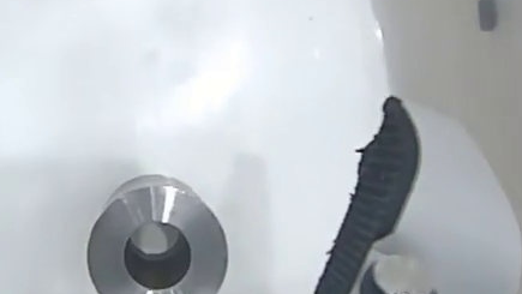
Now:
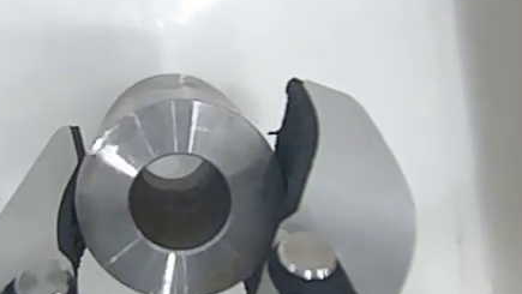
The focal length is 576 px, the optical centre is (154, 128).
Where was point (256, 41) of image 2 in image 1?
[236, 134]
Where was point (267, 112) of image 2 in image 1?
[251, 186]
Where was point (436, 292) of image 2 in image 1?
out of view
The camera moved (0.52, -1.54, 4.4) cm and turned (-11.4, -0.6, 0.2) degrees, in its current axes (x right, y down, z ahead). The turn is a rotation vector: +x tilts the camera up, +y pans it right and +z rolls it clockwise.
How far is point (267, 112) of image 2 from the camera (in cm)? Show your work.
Match in image 1: (251, 186)
Lens distortion: small
With the camera's turn undone = (251, 186) rotated by (11.4, 0.6, -0.2) degrees = (257, 71)
Parallax in y = 71 - 112 = -41 px
Pixels from centre = 71 - 128 = -57 px
Depth = (focal length * move down - pixels from centre * move ahead) / parallax = (576 * (-1.54) - (-57) * 4.4) / (-41) = (-887.04 - (-250.8)) / (-41) = -636.24 / (-41) = 15.5 cm
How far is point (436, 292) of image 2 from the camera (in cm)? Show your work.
Match in image 1: out of view, so can't triangulate
Estimated depth ≈ 16.6 cm
